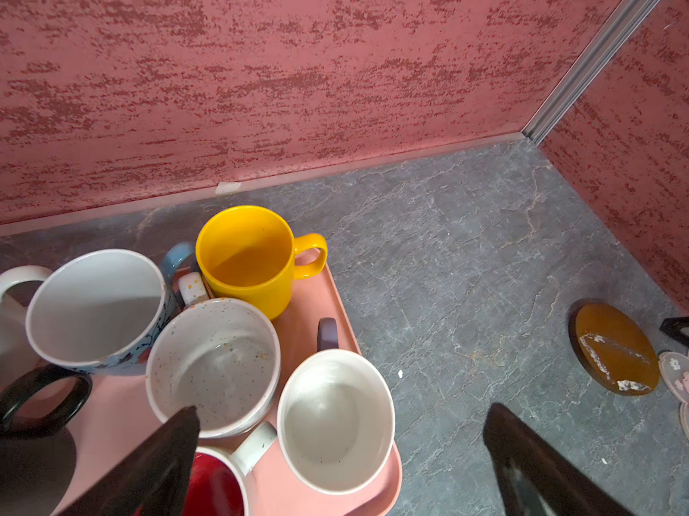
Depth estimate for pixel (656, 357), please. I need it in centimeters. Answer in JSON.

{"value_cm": 38.0}

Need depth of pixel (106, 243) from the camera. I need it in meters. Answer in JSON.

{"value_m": 0.333}

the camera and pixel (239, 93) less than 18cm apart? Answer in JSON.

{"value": false}

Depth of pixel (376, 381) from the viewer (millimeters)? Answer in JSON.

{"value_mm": 230}

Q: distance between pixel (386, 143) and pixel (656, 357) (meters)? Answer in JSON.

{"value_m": 0.460}

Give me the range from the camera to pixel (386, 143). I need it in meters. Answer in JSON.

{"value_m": 0.488}

